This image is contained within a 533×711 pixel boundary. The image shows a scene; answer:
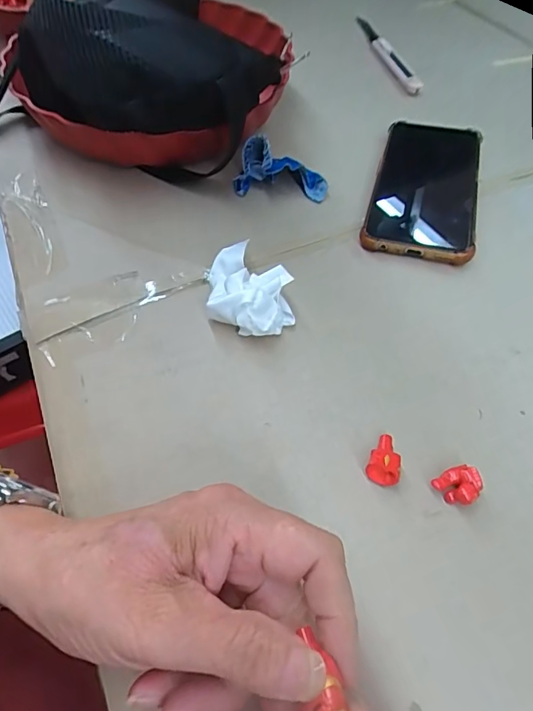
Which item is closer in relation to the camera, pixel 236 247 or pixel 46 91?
pixel 236 247

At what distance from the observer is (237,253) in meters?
0.308

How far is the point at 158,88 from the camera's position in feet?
1.017

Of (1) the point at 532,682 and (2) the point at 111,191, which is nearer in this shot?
(1) the point at 532,682

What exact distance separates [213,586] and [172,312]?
18.2 centimetres

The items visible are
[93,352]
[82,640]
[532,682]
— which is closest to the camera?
[82,640]

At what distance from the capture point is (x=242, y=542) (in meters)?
0.168

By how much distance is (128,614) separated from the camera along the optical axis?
0.153m

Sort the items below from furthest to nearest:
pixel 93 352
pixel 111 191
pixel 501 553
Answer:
pixel 111 191, pixel 93 352, pixel 501 553

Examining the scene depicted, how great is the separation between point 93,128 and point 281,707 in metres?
0.358

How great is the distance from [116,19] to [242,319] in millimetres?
243

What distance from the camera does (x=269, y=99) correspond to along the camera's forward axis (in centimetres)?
38.0

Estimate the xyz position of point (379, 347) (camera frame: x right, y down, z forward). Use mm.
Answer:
(69, -5, 288)

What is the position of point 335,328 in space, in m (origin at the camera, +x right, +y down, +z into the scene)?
(0.044, -0.017, 0.297)

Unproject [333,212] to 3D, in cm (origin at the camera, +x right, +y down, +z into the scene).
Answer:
(5.1, -10.9, 36.0)

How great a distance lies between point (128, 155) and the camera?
0.371m

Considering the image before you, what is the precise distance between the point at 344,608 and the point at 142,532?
0.248 feet

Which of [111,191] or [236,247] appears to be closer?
[236,247]

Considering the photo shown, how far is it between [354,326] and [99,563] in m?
0.196

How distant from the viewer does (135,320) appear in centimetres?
30.7

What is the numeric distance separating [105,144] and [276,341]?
209mm

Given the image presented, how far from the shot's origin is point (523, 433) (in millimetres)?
262

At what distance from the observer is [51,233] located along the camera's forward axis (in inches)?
13.78
